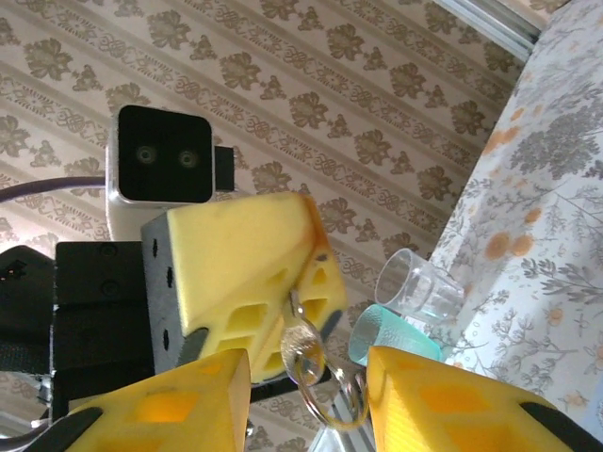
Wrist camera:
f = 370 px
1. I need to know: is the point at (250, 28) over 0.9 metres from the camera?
No.
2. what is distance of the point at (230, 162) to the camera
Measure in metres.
Depth: 0.186 metres.
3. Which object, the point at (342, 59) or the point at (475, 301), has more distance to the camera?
The point at (342, 59), I'd say.
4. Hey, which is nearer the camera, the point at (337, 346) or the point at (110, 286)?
The point at (110, 286), it seems.
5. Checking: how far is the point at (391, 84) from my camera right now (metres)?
The depth is 0.675 metres.
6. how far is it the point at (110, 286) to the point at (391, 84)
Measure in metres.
They're about 0.655 metres apart.
